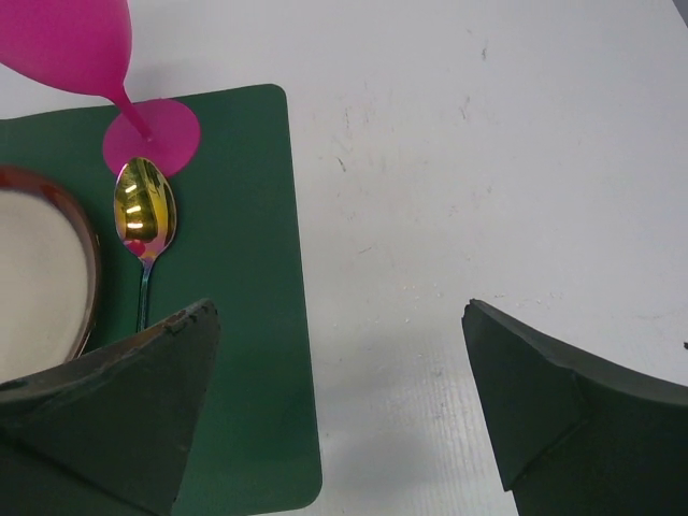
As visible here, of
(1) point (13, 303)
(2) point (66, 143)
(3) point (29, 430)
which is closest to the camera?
(3) point (29, 430)

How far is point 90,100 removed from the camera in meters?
0.334

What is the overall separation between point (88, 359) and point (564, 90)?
0.355 m

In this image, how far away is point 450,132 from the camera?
310 millimetres

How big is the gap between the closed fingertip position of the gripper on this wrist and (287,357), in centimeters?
12.3

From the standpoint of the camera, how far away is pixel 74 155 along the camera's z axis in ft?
1.032

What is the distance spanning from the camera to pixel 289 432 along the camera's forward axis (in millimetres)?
245

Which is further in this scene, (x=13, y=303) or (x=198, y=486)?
(x=13, y=303)

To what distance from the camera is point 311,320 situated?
0.267 metres

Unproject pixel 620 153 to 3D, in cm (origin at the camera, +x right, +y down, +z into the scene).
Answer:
(19.9, -7.8, 29.9)

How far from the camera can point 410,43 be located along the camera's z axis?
34.1cm

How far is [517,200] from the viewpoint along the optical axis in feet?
0.950

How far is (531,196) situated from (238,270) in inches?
8.19

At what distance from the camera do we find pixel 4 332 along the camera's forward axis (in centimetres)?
26.0

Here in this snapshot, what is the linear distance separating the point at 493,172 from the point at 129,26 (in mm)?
244

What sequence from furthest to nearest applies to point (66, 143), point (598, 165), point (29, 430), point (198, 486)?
point (66, 143) → point (598, 165) → point (198, 486) → point (29, 430)

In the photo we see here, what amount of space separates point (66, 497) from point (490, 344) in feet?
0.354

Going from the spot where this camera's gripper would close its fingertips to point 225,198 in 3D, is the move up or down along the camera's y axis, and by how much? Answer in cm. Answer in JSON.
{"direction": "up", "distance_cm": 6.2}

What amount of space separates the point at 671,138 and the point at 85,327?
419 millimetres

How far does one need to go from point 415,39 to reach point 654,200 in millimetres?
218

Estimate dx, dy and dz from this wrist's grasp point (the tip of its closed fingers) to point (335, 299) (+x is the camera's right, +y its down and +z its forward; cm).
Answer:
(-0.5, 0.7, 12.2)

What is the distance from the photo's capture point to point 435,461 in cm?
23.8

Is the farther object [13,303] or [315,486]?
[13,303]

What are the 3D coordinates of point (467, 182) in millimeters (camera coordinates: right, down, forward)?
(86, -56, 296)

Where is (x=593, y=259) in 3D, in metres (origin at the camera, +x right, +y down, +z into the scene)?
(0.163, -0.001, 0.273)

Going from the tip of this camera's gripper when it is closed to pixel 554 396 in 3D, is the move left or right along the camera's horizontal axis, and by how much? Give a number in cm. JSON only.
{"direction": "right", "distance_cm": 4.6}

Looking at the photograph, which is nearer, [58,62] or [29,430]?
[29,430]
